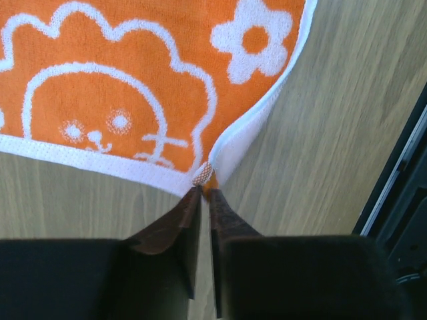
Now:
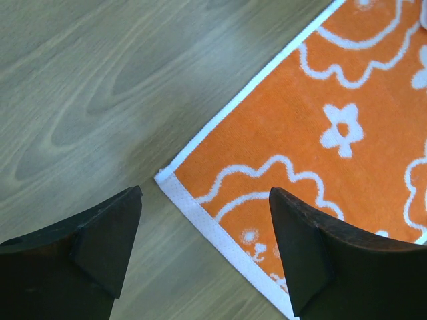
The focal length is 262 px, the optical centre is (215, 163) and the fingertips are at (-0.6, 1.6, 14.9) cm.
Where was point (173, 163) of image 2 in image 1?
out of view
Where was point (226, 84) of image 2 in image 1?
out of view
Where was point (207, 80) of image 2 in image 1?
out of view
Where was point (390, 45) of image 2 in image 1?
out of view
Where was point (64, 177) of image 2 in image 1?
out of view
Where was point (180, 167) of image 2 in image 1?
out of view
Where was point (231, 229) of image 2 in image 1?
[49, 136]
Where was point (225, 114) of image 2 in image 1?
out of view
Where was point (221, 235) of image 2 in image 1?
[46, 148]
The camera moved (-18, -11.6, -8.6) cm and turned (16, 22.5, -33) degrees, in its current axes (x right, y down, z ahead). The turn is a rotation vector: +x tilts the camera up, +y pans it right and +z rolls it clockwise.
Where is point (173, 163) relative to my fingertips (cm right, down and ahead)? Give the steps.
In image 1: out of view, so can't triangulate
Estimated depth ≈ 20.8 cm
Right of the camera = (x - centre x) * depth / focal length = (173 - 215) * 20.8 / 262 = -3.3 cm
Down from the camera = (y - centre y) * depth / focal length = (163 - 163) * 20.8 / 262 = 0.0 cm
From the fingertips = (right, down, depth) - fingertips = (-3.3, 0.0, 20.8) - (-0.6, 1.6, 14.9) = (-2.7, -1.6, 5.9) cm
Between the fingers? no
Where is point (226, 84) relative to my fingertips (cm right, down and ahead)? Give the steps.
In image 1: out of view, so can't triangulate
Estimated depth ≈ 21.0 cm
Right of the camera = (x - centre x) * depth / focal length = (226 - 215) * 21.0 / 262 = 0.9 cm
Down from the camera = (y - centre y) * depth / focal length = (84 - 163) * 21.0 / 262 = -6.3 cm
From the fingertips = (right, down, depth) - fingertips = (0.9, -6.3, 21.0) - (-0.6, 1.6, 14.9) = (1.5, -7.9, 6.1) cm
Between the fingers? no
